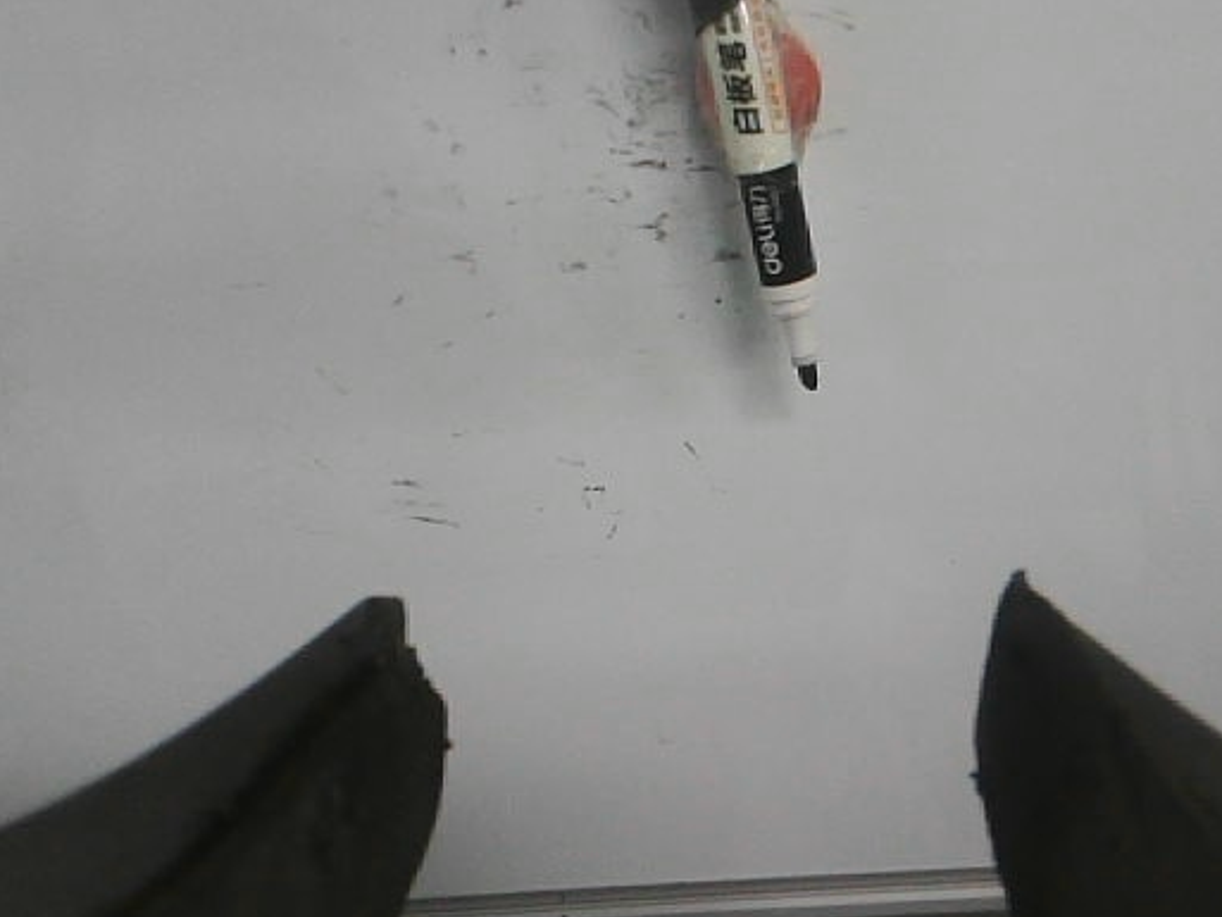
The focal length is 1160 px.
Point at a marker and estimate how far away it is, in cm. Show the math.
Location: (739, 25)
Edges: (725, 148), (793, 133)
Apparent size = sqrt((793 - 725)**2 + (148 - 133)**2) = 70 px
Physical size ~ 1.6 cm
Distance from the camera = focal length * physical size / apparent size = 1160 * 1.6 / 70 = 26.5 cm
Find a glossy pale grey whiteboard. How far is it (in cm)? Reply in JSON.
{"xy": [346, 303], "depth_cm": 30.7}
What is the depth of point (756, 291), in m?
0.309
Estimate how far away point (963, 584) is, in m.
0.347
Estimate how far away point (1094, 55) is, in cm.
28.6
